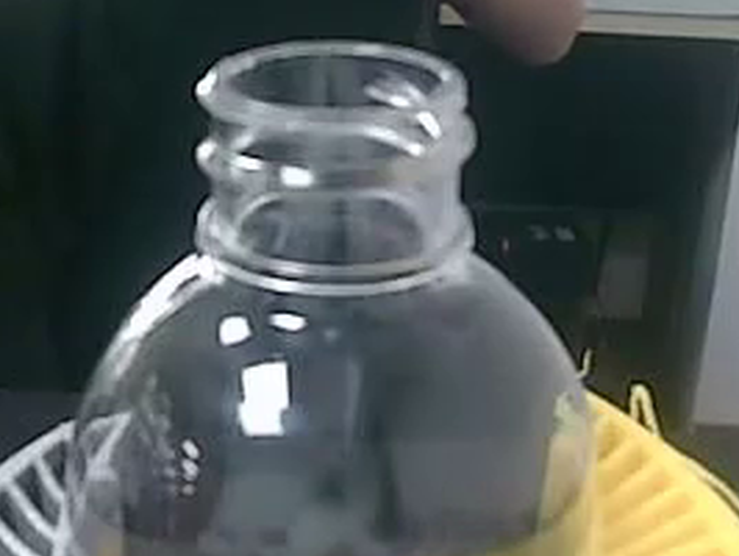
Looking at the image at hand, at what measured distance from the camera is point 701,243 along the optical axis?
1.785m

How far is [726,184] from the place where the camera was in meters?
1.765

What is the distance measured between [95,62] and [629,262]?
131.6 centimetres

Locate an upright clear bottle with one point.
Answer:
[329,468]

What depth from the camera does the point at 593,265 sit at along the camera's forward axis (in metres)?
1.744

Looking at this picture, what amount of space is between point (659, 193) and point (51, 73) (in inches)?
51.20

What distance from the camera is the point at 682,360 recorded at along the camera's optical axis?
184.5 cm

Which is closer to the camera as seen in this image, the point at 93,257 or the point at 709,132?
the point at 93,257

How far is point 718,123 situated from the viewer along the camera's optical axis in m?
1.720

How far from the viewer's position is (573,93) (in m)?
1.708

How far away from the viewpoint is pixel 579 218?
1725 mm

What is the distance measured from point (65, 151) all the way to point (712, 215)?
130.4 cm

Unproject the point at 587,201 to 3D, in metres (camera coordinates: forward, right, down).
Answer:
(1.779, 0.305, -0.108)

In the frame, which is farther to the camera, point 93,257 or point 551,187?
point 551,187

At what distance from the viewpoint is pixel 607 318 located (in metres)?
1.835

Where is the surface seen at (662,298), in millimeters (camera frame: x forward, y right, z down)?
(1817, 416, 28)

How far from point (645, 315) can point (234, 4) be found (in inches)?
52.23
